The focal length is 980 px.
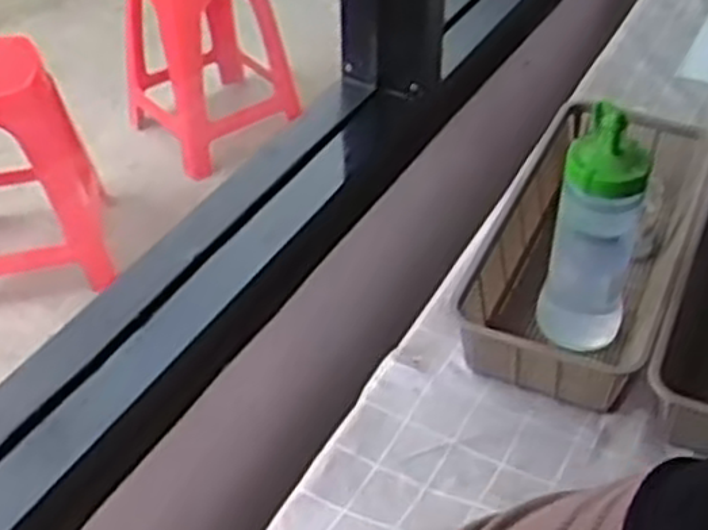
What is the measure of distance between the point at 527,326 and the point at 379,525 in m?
0.235

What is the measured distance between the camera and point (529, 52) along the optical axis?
1.314 metres

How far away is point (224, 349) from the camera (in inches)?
34.09

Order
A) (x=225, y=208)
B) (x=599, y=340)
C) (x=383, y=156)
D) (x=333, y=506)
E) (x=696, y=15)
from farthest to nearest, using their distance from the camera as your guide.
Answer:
(x=696, y=15)
(x=383, y=156)
(x=225, y=208)
(x=599, y=340)
(x=333, y=506)

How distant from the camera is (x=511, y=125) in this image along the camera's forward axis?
1.358 m

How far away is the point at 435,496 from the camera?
69.4 centimetres

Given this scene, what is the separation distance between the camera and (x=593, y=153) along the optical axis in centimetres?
70.6

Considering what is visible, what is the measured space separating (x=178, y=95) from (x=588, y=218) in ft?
6.267

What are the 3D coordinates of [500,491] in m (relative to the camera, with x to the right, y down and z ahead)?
(0.103, 0.160, 0.690)

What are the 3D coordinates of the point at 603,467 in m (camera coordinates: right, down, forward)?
(0.181, 0.147, 0.710)

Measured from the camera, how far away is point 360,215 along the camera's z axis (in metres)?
1.022

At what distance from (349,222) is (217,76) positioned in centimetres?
175.9

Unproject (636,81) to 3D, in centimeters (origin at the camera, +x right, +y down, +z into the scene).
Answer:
(33.7, -21.9, 116.7)

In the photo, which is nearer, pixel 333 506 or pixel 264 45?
pixel 333 506

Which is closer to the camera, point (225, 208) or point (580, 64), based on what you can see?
point (225, 208)

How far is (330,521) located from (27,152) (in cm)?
145.9

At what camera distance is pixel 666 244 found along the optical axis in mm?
901

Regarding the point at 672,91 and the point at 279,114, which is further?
the point at 279,114

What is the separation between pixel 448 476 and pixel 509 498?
0.154 feet

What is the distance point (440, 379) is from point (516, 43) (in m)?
0.587

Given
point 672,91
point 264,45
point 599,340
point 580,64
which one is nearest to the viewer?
point 599,340

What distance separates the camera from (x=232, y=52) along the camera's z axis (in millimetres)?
2564

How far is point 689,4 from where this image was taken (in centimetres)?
133.4
